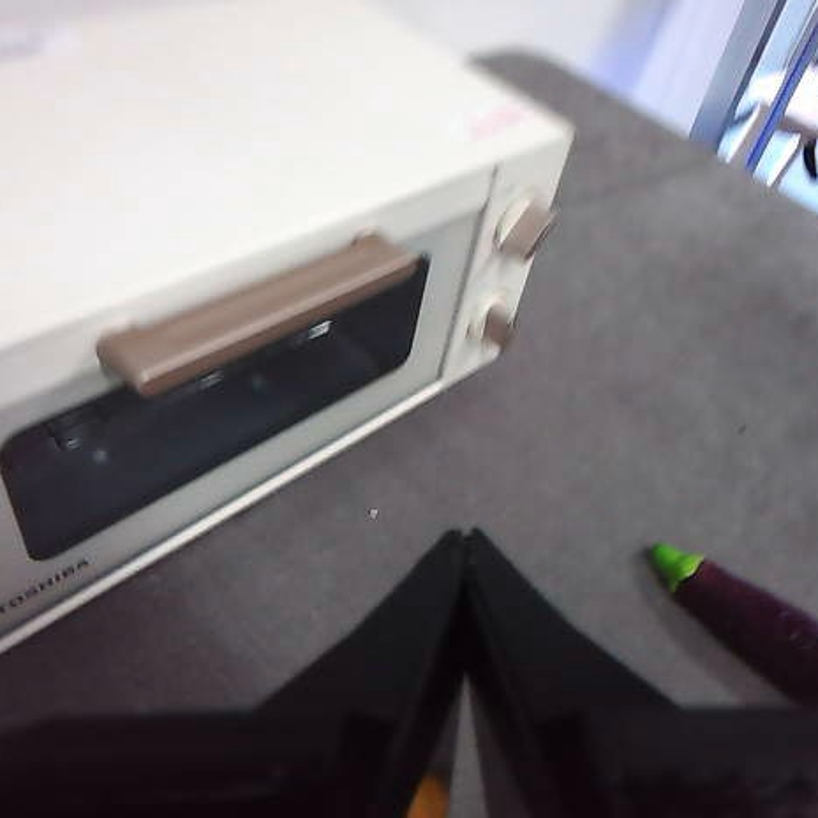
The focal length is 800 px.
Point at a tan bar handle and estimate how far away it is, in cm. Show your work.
Location: (260, 311)
Edges: (111, 372), (412, 251)
Apparent size = sqrt((412 - 111)^2 + (372 - 251)^2) = 324 px
Actual size: about 13.5 cm
Distance = focal length * actual size / apparent size = 800 * 13.5 / 324 = 33.3 cm
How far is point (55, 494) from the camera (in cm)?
32.6
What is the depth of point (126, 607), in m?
0.421
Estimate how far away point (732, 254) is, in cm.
76.4
